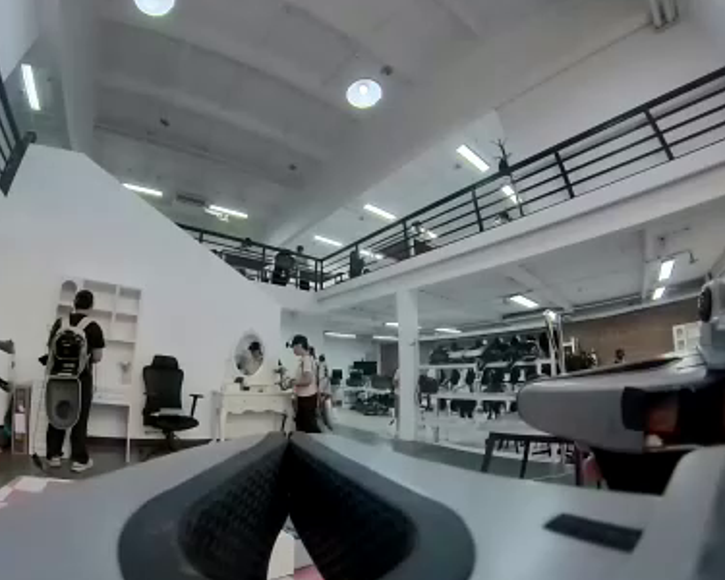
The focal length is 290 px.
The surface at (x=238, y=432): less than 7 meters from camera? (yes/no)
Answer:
Yes
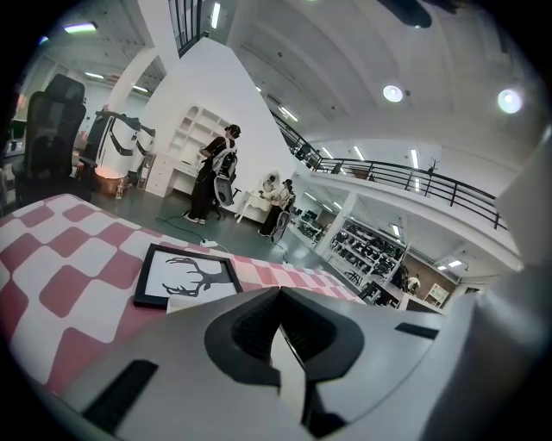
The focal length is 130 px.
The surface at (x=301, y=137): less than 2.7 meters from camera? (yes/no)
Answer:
No
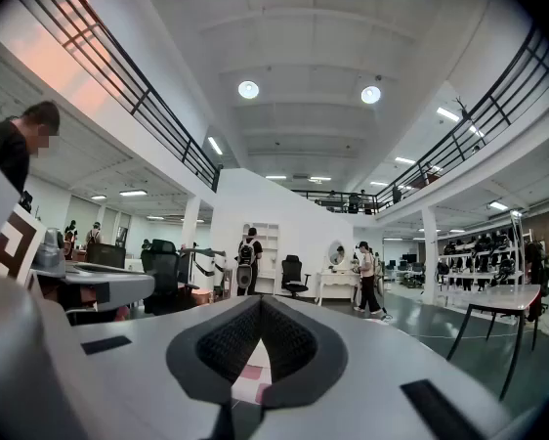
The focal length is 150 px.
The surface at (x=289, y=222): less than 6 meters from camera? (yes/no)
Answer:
Yes
